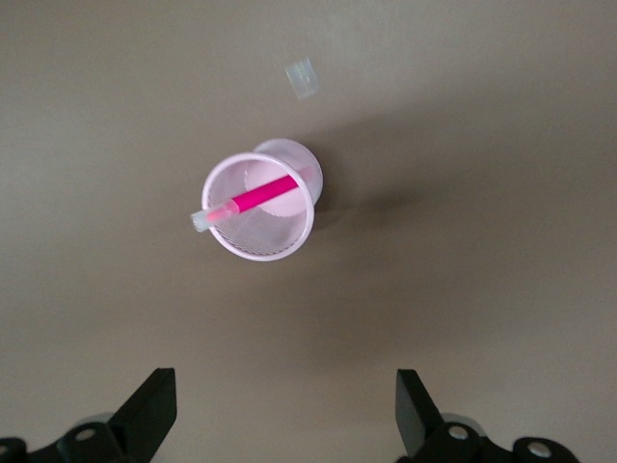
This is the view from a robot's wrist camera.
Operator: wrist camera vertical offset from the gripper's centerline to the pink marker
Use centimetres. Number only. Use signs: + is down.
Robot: -7.9
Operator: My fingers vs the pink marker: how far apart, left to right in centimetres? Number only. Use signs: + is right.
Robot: -4.1
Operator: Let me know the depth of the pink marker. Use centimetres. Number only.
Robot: 30.7
